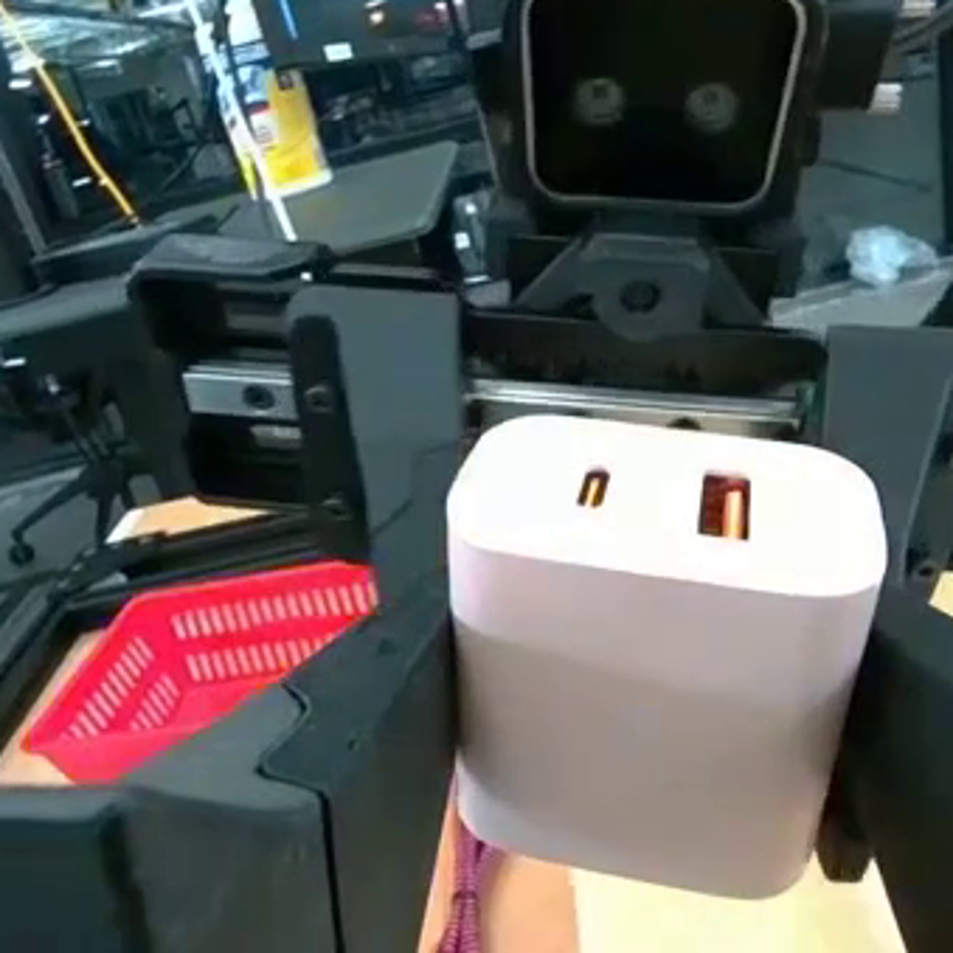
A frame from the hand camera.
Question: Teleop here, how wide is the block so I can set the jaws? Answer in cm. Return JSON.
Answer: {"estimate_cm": 3.8}

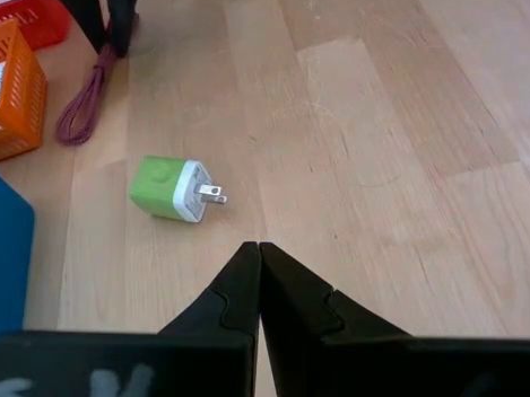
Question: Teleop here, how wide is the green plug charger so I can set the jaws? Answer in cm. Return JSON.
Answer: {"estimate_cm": 3.7}

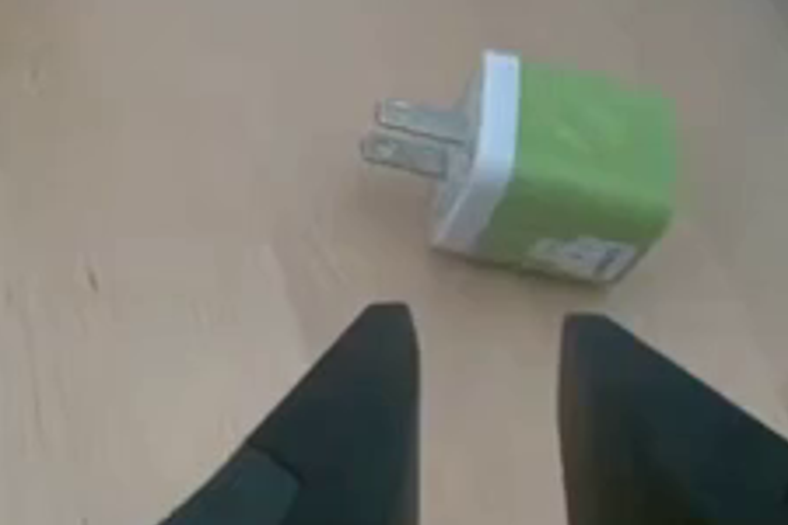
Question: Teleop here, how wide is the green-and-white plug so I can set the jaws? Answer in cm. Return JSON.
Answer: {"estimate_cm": 3.9}

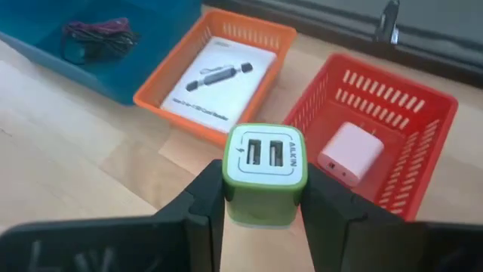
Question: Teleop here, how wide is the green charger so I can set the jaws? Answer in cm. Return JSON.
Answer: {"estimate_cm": 3.0}

